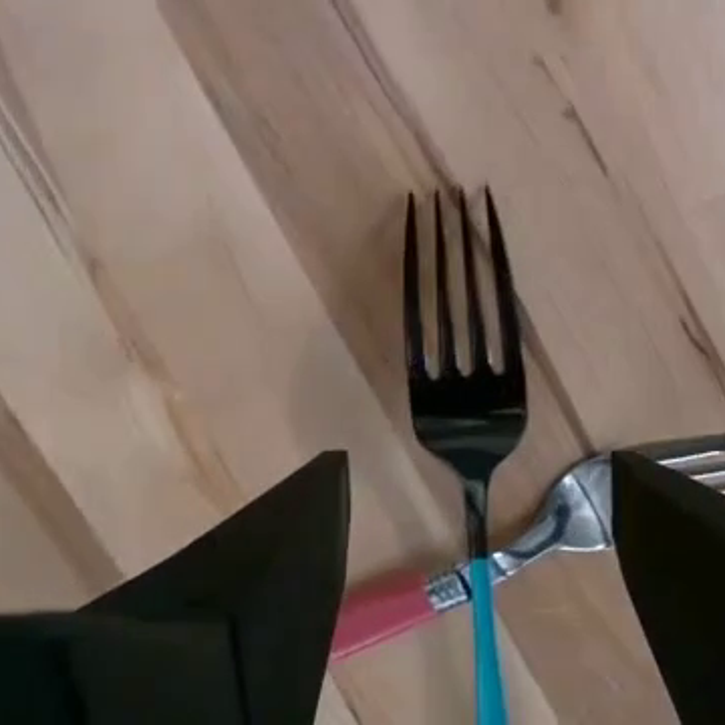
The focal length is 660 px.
Would a 10 centimeters advance of the TCP along its approach vector fall short of the fork at x=464, y=403?
1) No
2) Yes
1
Is the gripper going to be short of the teal handle even after moving 3 centimeters in the direction it points?
1) Yes
2) No
1
Estimate the left/right move needed to align the gripper with the fork at x=464, y=403.
0.1 centimeters to the left
